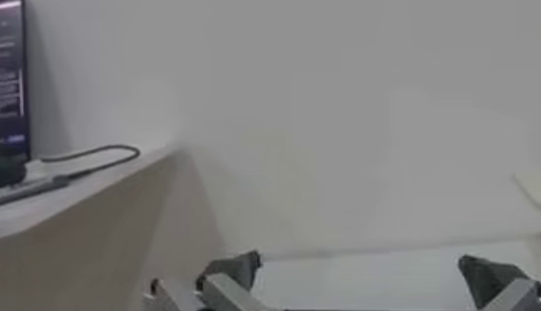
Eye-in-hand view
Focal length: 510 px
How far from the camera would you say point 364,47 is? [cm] Around 71.5 cm.
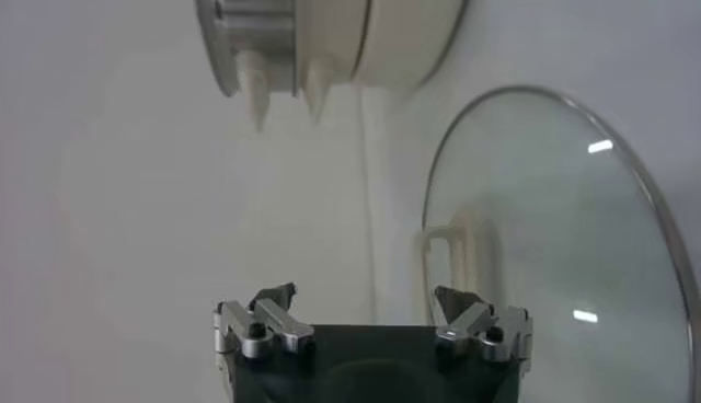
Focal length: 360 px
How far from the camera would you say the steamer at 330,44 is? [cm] Around 31.4 cm.
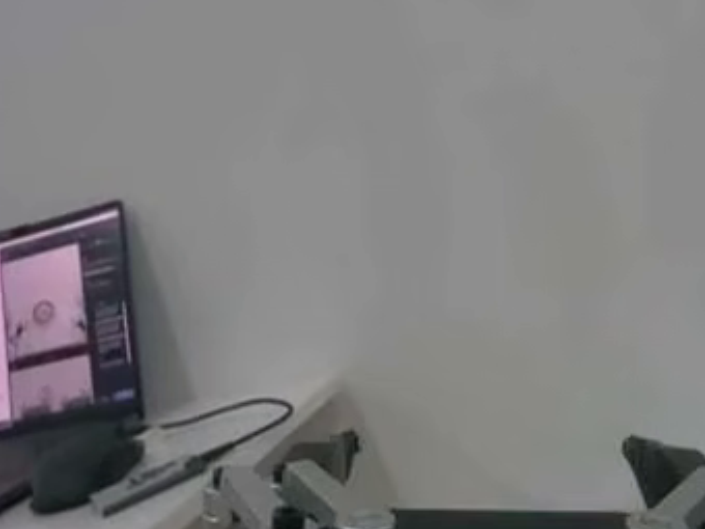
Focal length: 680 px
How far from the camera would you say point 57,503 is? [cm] Around 57.1 cm.
